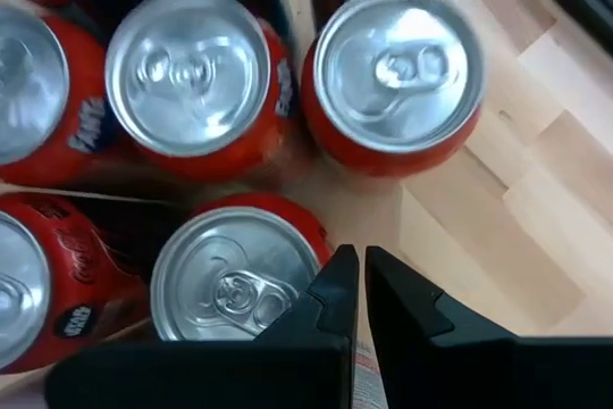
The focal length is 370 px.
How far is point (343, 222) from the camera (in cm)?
27.9
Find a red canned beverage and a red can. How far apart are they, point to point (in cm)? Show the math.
Red canned beverage: pixel (200, 73), depth ≈ 11.9 cm
Red can: pixel (45, 135), depth ≈ 12.1 cm
Difference across the image ≈ 5.6 cm
Depth difference = 12.1 - 11.9 = 0.2 cm
Total distance = sqrt(difference across the image^2 + depth difference^2) = sqrt(5.6^2 + 0.2^2) = 5.6 cm
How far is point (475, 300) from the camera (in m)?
0.28
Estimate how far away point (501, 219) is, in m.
0.28
